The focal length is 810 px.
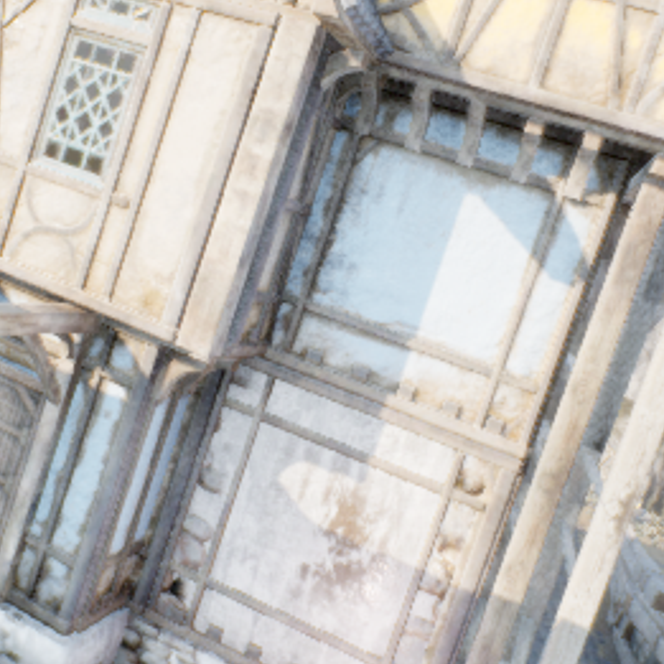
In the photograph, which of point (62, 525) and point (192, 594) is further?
point (192, 594)

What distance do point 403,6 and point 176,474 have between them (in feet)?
16.6

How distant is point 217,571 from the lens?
8.42 meters

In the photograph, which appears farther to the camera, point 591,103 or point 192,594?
point 192,594

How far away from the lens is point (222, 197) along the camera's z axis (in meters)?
7.01

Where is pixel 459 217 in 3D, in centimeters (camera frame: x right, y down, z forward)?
(119, -110, 767)

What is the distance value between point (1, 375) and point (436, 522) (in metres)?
4.44

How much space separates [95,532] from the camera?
7.66 metres

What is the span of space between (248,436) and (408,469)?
5.32ft

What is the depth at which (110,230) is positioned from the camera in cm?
736

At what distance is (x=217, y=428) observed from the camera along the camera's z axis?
27.4 ft

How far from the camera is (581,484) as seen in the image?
10.0 meters

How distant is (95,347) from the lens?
7.66 meters

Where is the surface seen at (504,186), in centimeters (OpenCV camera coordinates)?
(160, -137, 756)

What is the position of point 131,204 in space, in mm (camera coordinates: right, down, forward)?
(-1824, -1167, 7245)

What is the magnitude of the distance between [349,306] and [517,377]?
171cm

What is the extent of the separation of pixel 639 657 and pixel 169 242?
14.3 metres

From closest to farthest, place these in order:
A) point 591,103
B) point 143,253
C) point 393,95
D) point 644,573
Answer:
point 591,103 → point 143,253 → point 393,95 → point 644,573

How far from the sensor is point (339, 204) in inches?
311

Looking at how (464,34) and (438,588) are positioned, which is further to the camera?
(438,588)

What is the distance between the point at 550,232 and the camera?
24.5ft

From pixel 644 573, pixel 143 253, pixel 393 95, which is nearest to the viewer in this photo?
pixel 143 253

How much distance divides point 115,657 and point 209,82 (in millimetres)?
5816
